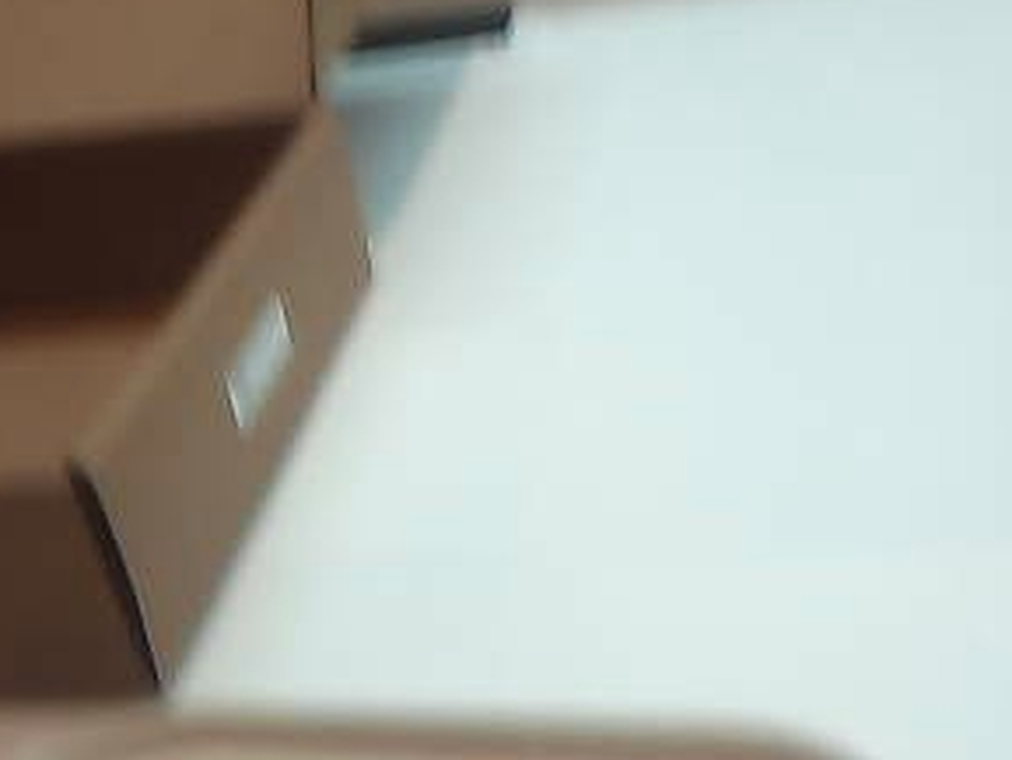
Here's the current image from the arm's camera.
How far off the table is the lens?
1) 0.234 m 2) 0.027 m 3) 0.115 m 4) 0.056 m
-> 1) 0.234 m
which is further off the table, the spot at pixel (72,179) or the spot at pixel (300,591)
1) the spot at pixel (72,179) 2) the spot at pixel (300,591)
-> 1) the spot at pixel (72,179)
